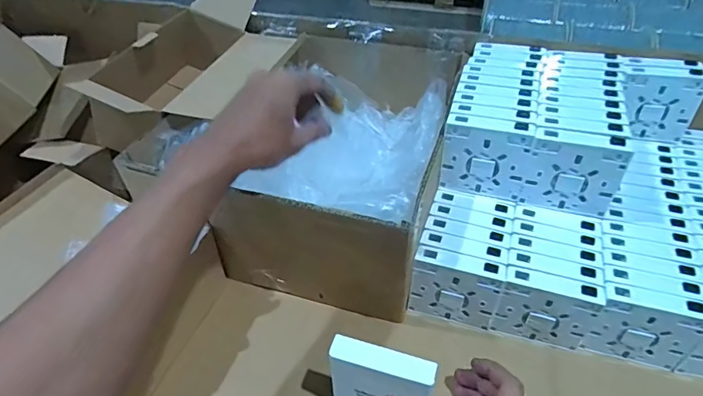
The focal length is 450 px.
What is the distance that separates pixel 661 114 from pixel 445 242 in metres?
0.320

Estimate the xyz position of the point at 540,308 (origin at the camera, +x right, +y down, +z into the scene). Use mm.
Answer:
(179, 105, 431)

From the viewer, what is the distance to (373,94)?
670 mm

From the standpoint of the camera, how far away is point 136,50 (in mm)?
565

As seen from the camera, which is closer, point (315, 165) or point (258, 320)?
point (258, 320)

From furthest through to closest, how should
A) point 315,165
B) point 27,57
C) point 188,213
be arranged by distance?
point 27,57 > point 315,165 > point 188,213

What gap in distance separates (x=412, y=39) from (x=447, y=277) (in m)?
0.328

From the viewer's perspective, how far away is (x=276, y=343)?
468 mm

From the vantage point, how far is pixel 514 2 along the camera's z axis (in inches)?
92.40

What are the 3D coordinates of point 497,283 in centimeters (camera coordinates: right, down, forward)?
(13.7, 8.0, 42.7)

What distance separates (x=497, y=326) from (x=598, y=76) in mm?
302

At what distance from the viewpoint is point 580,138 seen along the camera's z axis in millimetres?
433

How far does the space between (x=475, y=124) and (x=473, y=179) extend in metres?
0.067

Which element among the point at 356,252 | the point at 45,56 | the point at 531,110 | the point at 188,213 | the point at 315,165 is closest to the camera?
the point at 188,213

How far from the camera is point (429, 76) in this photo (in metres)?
0.630

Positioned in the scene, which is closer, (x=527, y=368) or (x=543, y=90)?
(x=527, y=368)

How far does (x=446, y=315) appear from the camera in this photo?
48.1cm

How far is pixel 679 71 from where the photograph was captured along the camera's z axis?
512mm

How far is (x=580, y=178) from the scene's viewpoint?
450 mm

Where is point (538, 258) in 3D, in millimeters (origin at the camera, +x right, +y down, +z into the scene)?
(179, 58, 437)

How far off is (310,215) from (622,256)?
11.88 inches

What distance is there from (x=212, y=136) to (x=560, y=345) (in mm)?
386

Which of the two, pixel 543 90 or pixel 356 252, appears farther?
pixel 543 90
